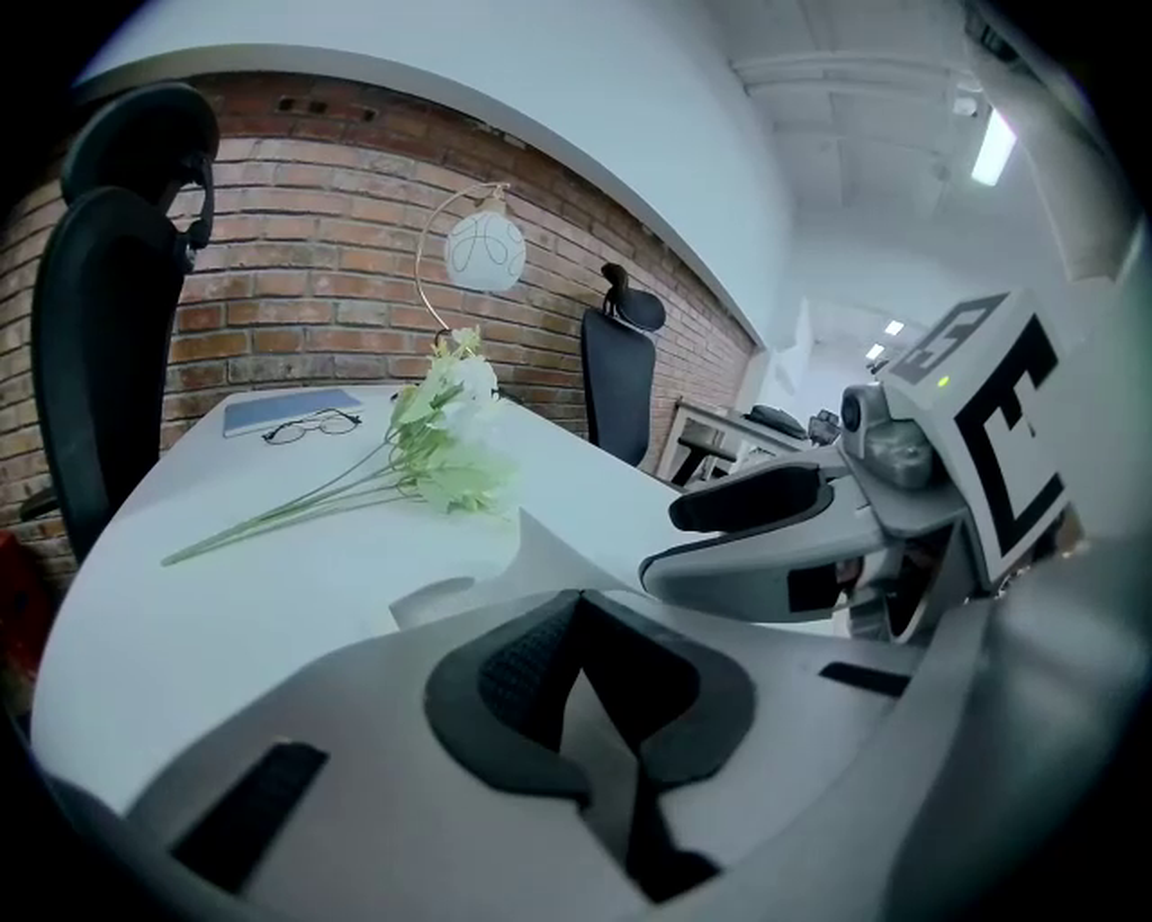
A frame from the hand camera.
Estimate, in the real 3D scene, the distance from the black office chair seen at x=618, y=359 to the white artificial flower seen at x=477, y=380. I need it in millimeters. 631 mm.
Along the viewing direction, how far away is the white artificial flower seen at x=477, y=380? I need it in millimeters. 224 mm.
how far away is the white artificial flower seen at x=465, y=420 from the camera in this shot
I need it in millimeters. 185 mm.
